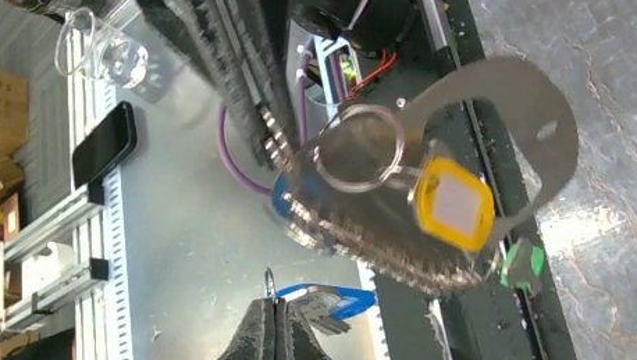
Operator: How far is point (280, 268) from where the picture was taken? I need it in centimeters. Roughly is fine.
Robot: The distance between the lens and point (280, 268) is 58 cm.
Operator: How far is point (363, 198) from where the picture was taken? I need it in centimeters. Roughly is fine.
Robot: The distance between the lens and point (363, 198) is 16 cm.
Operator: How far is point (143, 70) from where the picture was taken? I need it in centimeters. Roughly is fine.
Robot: The distance between the lens and point (143, 70) is 80 cm.
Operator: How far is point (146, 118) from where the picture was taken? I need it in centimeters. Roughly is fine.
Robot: The distance between the lens and point (146, 118) is 78 cm.
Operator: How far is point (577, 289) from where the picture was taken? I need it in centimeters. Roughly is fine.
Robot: The distance between the lens and point (577, 289) is 41 cm.
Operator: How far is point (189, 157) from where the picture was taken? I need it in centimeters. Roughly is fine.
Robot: The distance between the lens and point (189, 157) is 71 cm.
